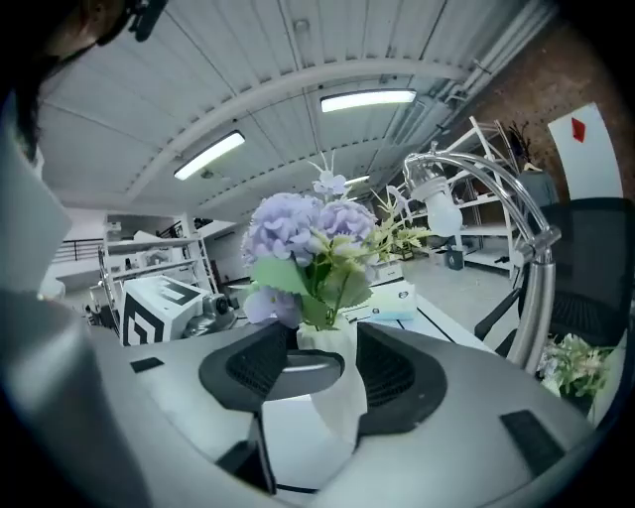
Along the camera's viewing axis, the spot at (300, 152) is 106.5 inches out.
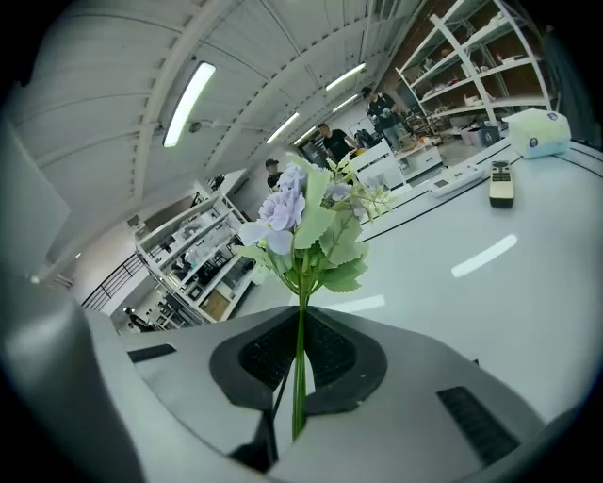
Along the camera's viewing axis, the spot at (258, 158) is 174.5 inches out.
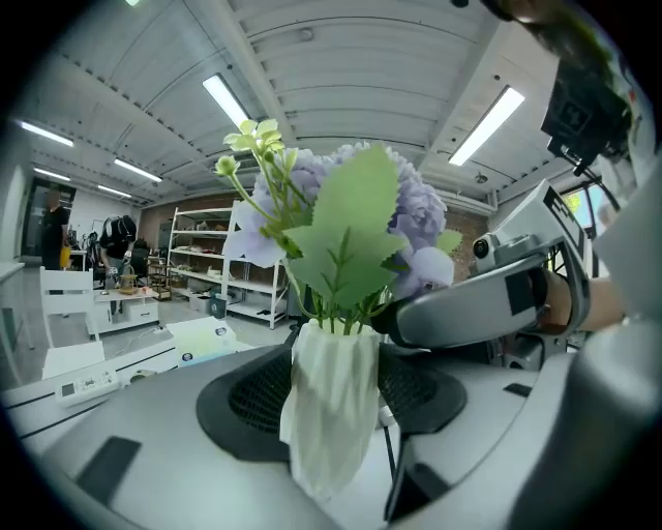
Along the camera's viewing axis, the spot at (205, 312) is 83.6 inches out.
